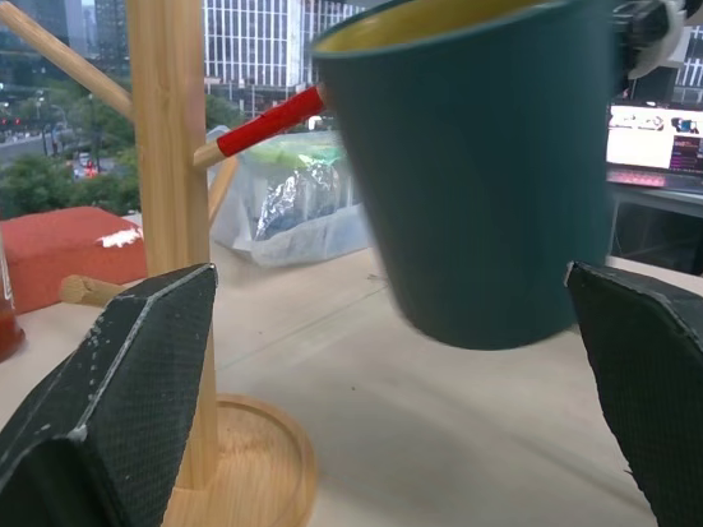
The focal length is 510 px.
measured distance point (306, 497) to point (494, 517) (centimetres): 9.3
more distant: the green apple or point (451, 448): No green apple in view.
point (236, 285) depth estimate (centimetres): 50.1
